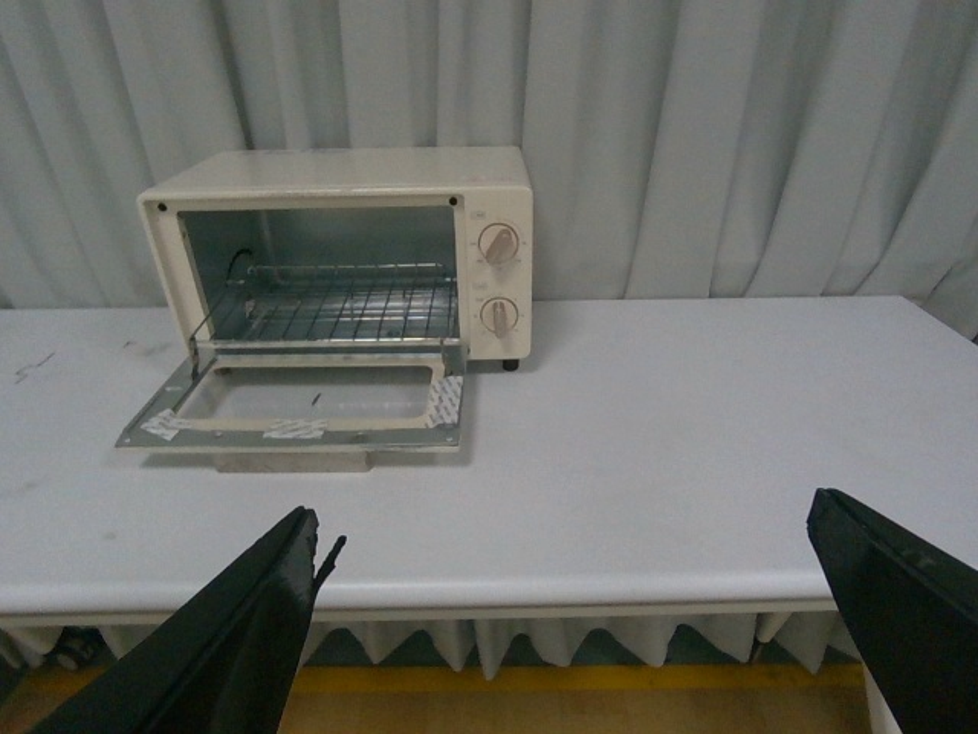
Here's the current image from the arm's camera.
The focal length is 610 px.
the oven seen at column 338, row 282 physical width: 35.2cm
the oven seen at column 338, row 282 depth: 74.8cm
